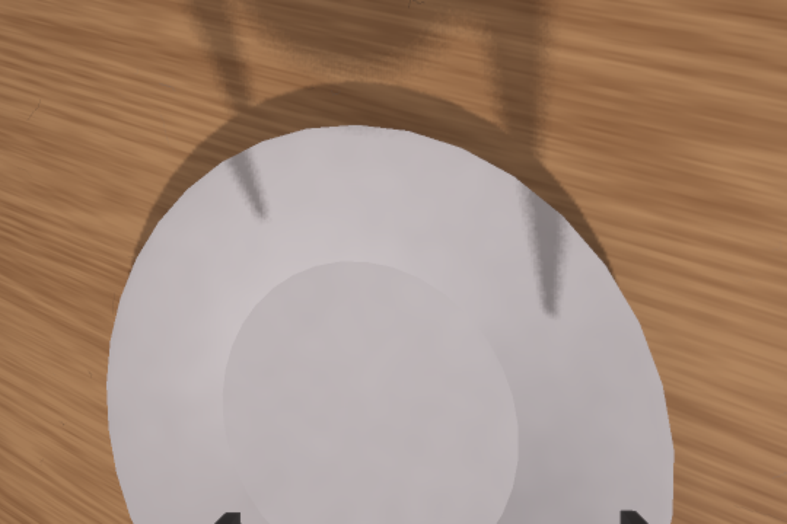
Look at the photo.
[request] Gripper-frame vertical error to the plate @ (379, 350) in mm?
[reply] up 16 mm
[request] Gripper-frame vertical error to pixel (510, 5)?
[A] up 115 mm [B] down 115 mm
[reply] A
[request] Tell me the horizontal and vertical moves to align the end effector with pixel (461, 402). (Unit: mm)
[reply] right 9 mm, up 2 mm
[request] what's the forward distance to the plate @ (379, 350) from the fingertips along the gripper's axis
[A] 64 mm [B] 114 mm
[reply] A
